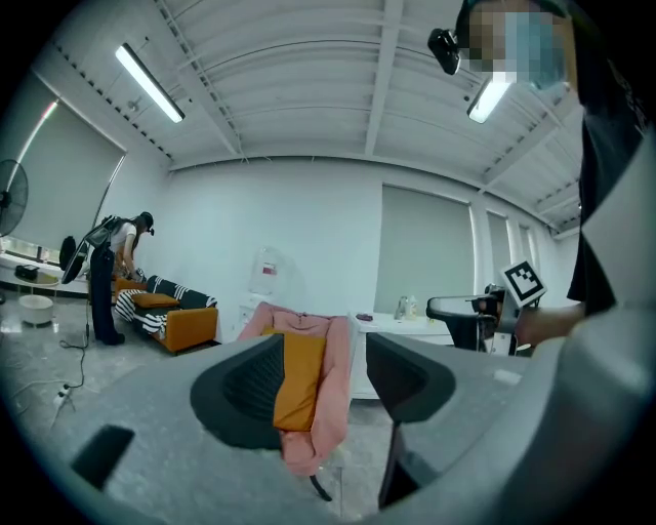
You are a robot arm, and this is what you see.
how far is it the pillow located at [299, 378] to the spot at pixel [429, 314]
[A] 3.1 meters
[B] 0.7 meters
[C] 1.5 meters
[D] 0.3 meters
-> B
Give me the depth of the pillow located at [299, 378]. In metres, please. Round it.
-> 0.6 meters
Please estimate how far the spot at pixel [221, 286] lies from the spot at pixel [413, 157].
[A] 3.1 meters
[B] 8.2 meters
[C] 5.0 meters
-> A
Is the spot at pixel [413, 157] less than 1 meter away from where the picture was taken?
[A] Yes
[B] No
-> B
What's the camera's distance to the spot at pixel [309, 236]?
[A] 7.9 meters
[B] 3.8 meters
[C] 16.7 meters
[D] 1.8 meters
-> D
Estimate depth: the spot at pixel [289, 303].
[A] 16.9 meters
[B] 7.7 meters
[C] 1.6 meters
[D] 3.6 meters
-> C
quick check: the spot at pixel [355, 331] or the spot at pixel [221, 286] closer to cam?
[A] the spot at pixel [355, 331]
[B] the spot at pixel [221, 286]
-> A
